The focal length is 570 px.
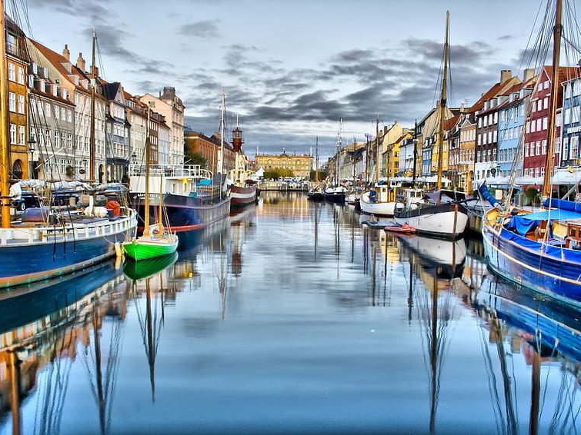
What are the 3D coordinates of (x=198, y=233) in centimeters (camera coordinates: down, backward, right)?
(112, -4015, -654)

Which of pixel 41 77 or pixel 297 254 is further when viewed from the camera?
pixel 41 77

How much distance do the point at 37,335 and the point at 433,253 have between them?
70.9 feet

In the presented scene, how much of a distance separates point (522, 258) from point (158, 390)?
14.7m

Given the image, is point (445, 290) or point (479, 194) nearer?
point (445, 290)

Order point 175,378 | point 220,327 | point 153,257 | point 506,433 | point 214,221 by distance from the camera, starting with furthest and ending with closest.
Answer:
1. point 214,221
2. point 153,257
3. point 220,327
4. point 175,378
5. point 506,433

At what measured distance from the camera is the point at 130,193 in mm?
39931

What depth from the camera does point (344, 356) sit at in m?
12.6

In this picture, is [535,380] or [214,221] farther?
[214,221]

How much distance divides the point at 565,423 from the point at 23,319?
1345 cm

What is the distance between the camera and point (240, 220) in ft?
182

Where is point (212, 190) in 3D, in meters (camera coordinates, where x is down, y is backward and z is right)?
(-2.38, -50.99, -7.06)

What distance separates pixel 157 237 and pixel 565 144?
40170 millimetres

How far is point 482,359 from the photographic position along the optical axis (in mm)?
12988

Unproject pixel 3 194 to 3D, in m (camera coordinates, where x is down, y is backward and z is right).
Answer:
(-0.76, -19.07, -9.67)

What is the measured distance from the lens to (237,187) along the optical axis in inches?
3049

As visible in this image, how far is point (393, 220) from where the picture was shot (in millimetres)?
49024

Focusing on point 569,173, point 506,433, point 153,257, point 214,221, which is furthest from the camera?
point 214,221

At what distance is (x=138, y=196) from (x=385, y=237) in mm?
16926

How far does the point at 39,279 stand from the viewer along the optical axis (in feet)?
64.5

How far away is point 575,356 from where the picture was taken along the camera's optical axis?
43.8 feet

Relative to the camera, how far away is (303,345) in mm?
13455

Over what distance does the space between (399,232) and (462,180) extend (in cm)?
4103
